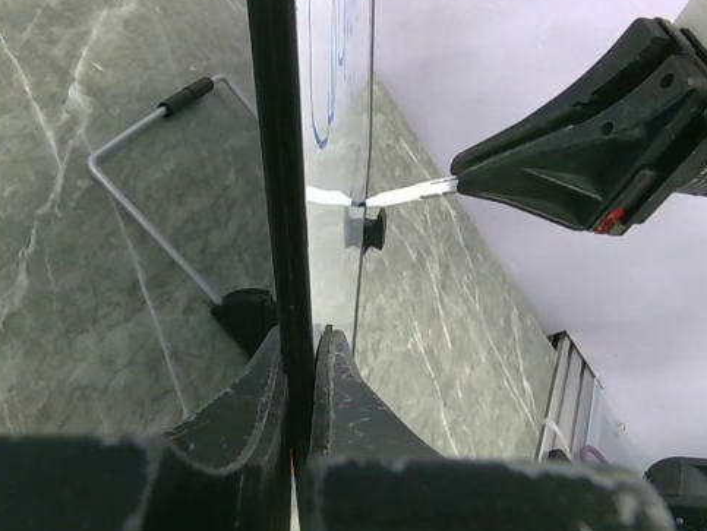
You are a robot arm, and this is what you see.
lens-to-spot at (x=657, y=493) distance ... 41 cm
viewer distance to the spot at (x=441, y=79) ... 63 cm
camera-to-spot at (x=578, y=404) distance ... 65 cm
the spot at (x=551, y=144) z distance from camera ... 30 cm
farthest of the spot at (x=2, y=307) and the spot at (x=657, y=204) ... The spot at (x=657, y=204)
the spot at (x=422, y=359) depth from viewpoint ... 46 cm
